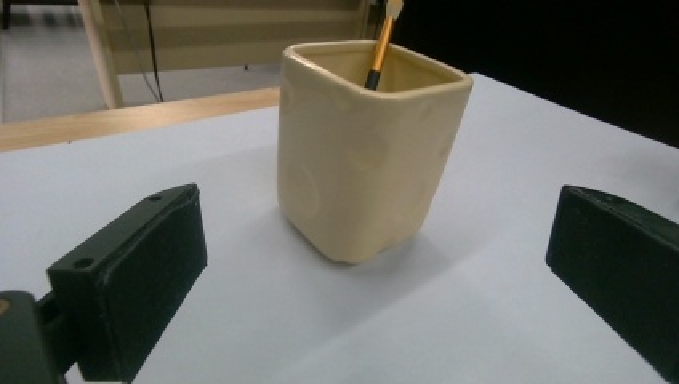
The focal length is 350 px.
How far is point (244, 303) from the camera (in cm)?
18.7
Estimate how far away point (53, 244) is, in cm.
20.3
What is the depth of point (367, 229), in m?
0.191
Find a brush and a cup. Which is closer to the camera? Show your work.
Brush: at (381, 45), depth ≈ 21.8 cm
Cup: at (364, 152), depth ≈ 16.2 cm
Depths: 16.2 < 21.8
Closer to the camera: cup
